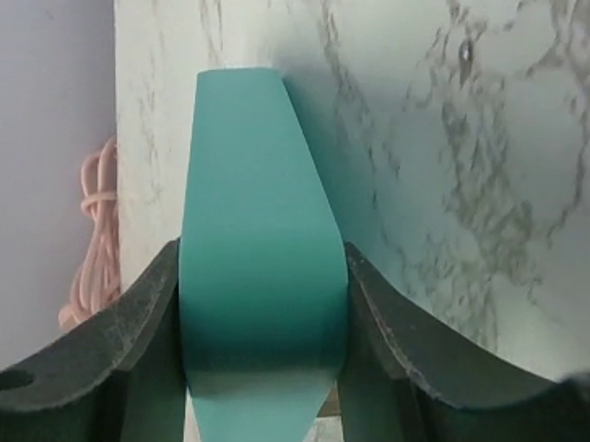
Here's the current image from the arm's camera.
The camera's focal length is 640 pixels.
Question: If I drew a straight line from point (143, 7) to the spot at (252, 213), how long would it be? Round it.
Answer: Around 33cm.

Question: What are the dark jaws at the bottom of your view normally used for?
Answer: Gripping and holding objects

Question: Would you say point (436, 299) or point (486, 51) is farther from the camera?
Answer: Point (436, 299) is more distant.

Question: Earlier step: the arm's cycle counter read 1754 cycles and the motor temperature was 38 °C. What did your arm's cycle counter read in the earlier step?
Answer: The cycle counter read 1754 cycles.

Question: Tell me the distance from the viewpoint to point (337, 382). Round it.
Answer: Approximately 14cm.

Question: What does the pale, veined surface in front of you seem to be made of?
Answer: Marble or a marble-look material

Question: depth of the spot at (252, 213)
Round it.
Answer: Maybe 13cm.

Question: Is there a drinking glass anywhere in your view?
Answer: No, I can't see a drinking glass.

